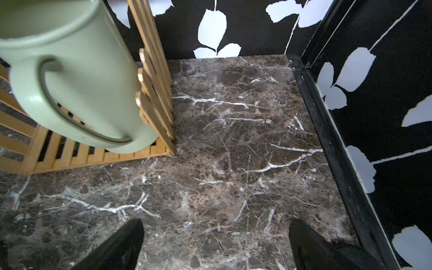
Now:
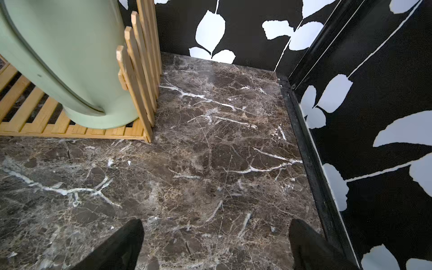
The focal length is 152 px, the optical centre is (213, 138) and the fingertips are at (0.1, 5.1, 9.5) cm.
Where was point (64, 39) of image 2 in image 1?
[91, 95]
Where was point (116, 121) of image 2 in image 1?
[142, 144]
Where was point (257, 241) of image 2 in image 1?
[283, 233]
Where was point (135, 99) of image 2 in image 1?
[155, 126]
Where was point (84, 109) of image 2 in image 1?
[117, 146]
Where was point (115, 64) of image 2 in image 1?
[136, 107]
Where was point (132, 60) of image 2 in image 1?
[147, 95]
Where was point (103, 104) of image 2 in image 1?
[129, 133]
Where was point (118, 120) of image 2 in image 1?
[143, 143]
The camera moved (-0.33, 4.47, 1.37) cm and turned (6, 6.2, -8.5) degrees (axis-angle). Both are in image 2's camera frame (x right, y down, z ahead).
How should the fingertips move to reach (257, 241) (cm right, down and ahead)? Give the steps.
Match in image 1: (283, 233)
Lens distortion: small
Corrected for the turn = (283, 233) rotated by (-6, -6.2, 8.5) degrees = (252, 261)
Shift in y = 261 - 241 = 20 px
Pixels from centre = 261 - 138 = 123 px
Depth = (focal length * move down - pixels from centre * move ahead) / shift = (152 * 4.47 - 123 * 1.37) / 20 = (679.44 - 168.51) / 20 = 510.93 / 20 = 25.5 cm
Right of the camera ~ 7.4 cm
Down from the camera ~ 16.1 cm
From the fingertips = (right, down, depth) - fingertips = (7.4, 16.1, 25.5) - (0.1, 5.1, 9.5) = (7.3, 11.0, 16.0) cm
Between the fingers? no
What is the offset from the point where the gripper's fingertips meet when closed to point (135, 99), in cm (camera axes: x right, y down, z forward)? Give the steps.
Match in image 1: (155, 126)
Lens distortion: small
Corrected for the turn = (155, 126) rotated by (-6, -6.2, 8.5) degrees = (137, 132)
Shift in y = 132 - 99 = 33 px
Pixels from centre = 132 - 138 = -6 px
Depth = (focal length * move down - pixels from centre * move ahead) / shift = (152 * 4.47 - (-6) * 1.37) / 33 = (679.44 - (-8.22)) / 33 = 687.66 / 33 = 20.8 cm
Right of the camera ~ -10.7 cm
Down from the camera ~ -5.0 cm
From the fingertips = (right, down, depth) - fingertips = (-10.7, -5.0, 20.8) - (0.1, 5.1, 9.5) = (-10.8, -10.1, 11.3) cm
Between the fingers? no
